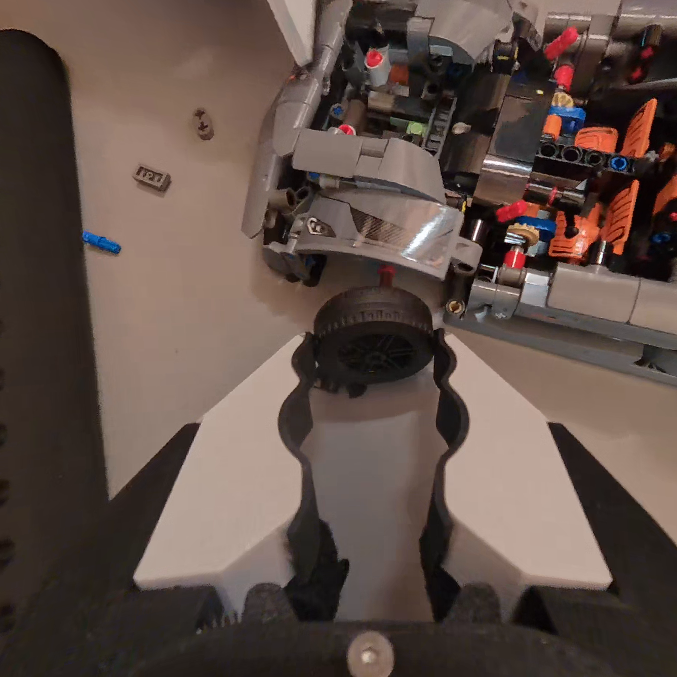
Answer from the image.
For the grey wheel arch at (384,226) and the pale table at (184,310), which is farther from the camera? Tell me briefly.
Farther: the pale table
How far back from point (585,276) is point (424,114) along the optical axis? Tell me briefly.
Depth difference is 40 mm.
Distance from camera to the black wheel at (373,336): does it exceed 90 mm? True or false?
true
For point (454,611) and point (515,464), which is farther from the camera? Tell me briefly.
Point (515,464), by depth.
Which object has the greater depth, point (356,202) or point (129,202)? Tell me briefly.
Point (129,202), I'd say.
